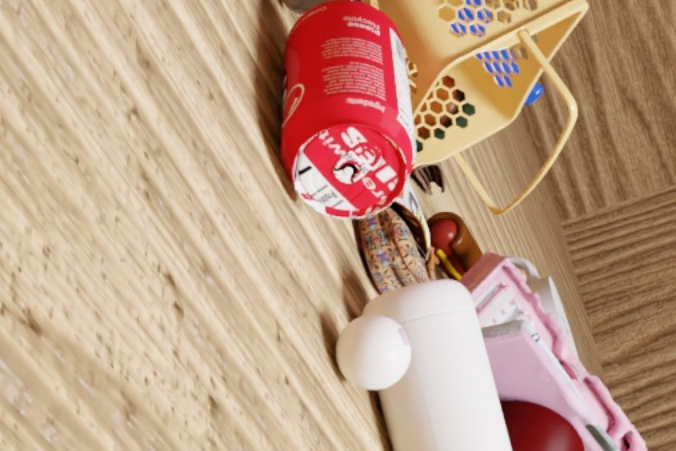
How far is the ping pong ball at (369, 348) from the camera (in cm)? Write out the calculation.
Opposite edges: (373, 314), (373, 391)
Actual size ≈ 4.1 cm
Size in pixels = 391 - 314 = 77 px
Focal length ≈ 1220 px
Depth = focal length × actual size / size in pixels = 1220 × 4.1 / 77 = 65.0 cm
